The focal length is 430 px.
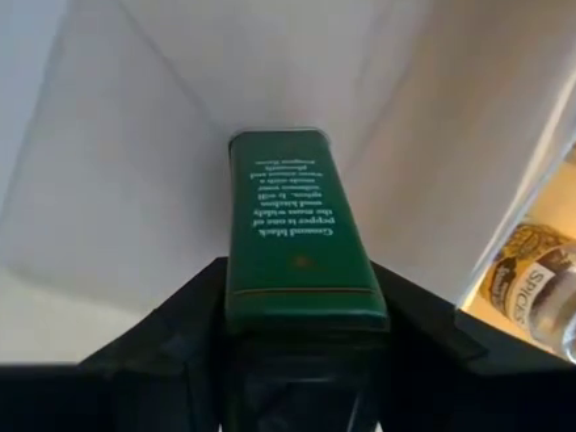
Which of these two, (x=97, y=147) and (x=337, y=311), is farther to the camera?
(x=97, y=147)

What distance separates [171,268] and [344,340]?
3.86 inches

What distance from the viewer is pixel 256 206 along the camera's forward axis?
9.6cm

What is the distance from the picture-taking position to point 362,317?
7.2 cm

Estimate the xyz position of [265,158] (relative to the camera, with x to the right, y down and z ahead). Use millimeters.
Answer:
(-6, -16, 116)

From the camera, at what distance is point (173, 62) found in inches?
5.04

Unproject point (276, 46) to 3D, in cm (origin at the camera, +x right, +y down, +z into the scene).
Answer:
(-0.4, -5.4, 13.5)

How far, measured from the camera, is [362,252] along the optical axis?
0.278ft

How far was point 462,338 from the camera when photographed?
2.71 inches

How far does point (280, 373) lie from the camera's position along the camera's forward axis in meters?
0.071

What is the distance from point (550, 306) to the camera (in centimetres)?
16.6

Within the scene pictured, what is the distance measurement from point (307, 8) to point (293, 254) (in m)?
0.088

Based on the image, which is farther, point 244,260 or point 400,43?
point 400,43

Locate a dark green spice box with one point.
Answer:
[298, 222]

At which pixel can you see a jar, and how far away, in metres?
(559, 288), 0.164 metres

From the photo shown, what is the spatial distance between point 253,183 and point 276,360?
0.047 meters

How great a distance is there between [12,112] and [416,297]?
123 mm

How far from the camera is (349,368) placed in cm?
7.2
